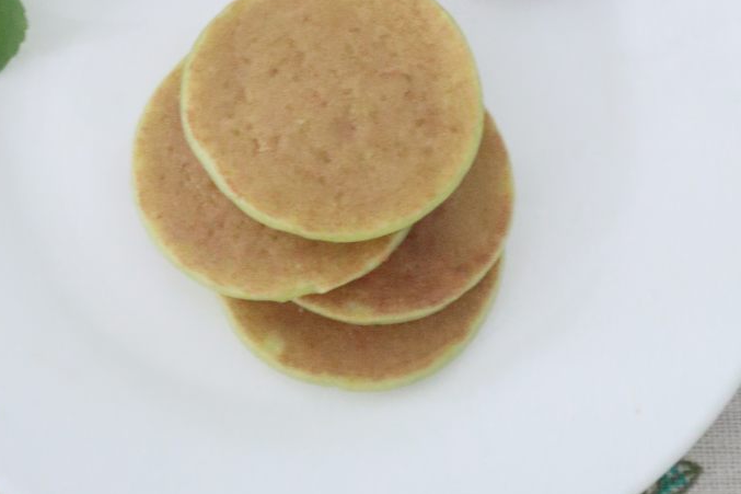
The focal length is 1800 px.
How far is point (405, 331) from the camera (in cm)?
31.6
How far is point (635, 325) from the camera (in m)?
0.32
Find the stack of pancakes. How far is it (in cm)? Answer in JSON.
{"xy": [332, 177], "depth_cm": 31.3}
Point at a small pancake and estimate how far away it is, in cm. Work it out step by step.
Location: (334, 102)
Edge pixels: (182, 89), (482, 117)
Size in the image = √((482 − 182)² + (117 − 89)²) = 301 px
Real size ≈ 5.3 cm
Depth = focal length × real size ÷ size in the image = 1800 × 5.3 ÷ 301 = 31.7 cm
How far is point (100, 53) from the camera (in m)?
0.34
